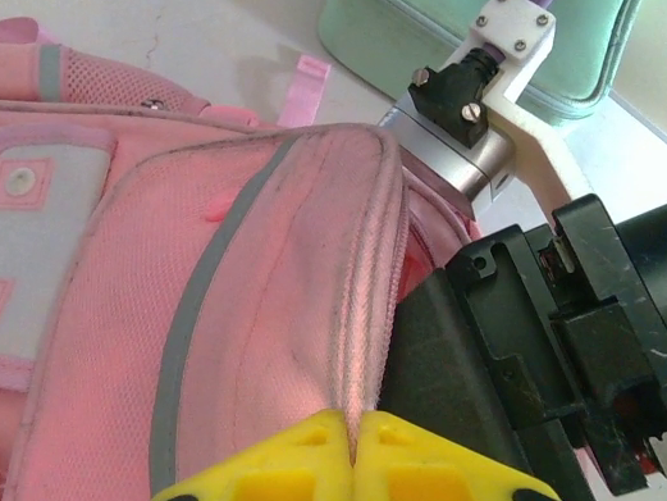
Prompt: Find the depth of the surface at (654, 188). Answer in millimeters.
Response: The camera is 468 mm from the surface at (654, 188).

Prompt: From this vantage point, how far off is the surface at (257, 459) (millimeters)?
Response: The depth is 74 mm.

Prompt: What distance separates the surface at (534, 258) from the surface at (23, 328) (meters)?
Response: Best guess: 0.195 m.

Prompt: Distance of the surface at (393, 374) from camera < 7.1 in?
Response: Yes.

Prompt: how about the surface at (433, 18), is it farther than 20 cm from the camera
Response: Yes.

